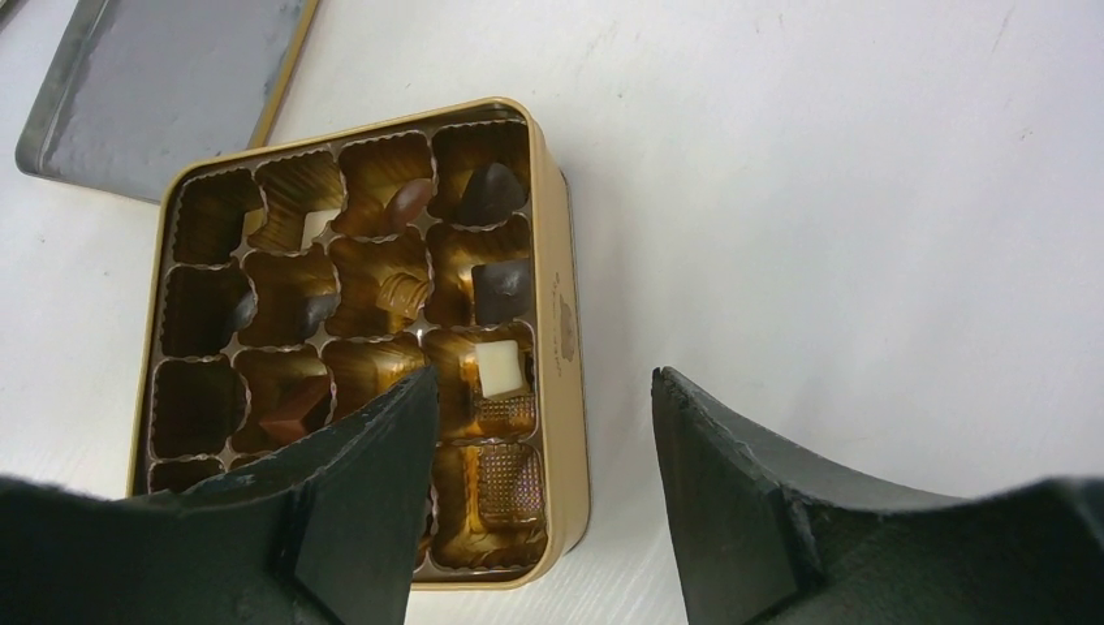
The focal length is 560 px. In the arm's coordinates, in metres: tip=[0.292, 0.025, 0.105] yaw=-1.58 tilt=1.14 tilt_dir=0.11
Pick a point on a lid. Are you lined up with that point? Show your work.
Lid: at (171, 70)
Where the gripper would land, going straight down: (600, 406)
Offset right in the image ≈ -0.269 m
Offset up in the image ≈ 0.215 m
Image right, in the arm's axes = (cos(yaw), sin(yaw)) = (cos(-1.58), sin(-1.58)) = (-0.009, -1.000)
Image up, in the arm's axes = (-sin(yaw), cos(yaw)) = (1.000, -0.009)
Move = offset right × image right + offset up × image up = -0.269 × (-0.009, -1.000) + 0.215 × (1.000, -0.009) = (0.217, 0.267) m
Goal = tip + move = (0.292, 0.025) + (0.217, 0.267) = (0.509, 0.292) m
Length of the move = √(0.217² + 0.267²) = 0.344 m
Lined up (within 0.02 m)? 0.344 ≥ 0.02, so no
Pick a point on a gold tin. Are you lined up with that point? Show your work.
Gold tin: at (350, 293)
Where the gripper would land, going straight down: (600, 406)
Offset right in the image ≈ -0.097 m
Offset up in the image ≈ 0.045 m
Image right, in the arm's axes = (cos(yaw), sin(yaw)) = (cos(-1.58), sin(-1.58)) = (-0.009, -1.000)
Image up, in the arm's axes = (-sin(yaw), cos(yaw)) = (1.000, -0.009)
Move = offset right × image right + offset up × image up = -0.097 × (-0.009, -1.000) + 0.045 × (1.000, -0.009) = (0.046, 0.097) m
Goal = tip + move = (0.292, 0.025) + (0.046, 0.097) = (0.338, 0.122) m
Length of the move = √(0.046² + 0.097²) = 0.107 m
Lined up (within 0.02 m)? 0.107 ≥ 0.02, so no
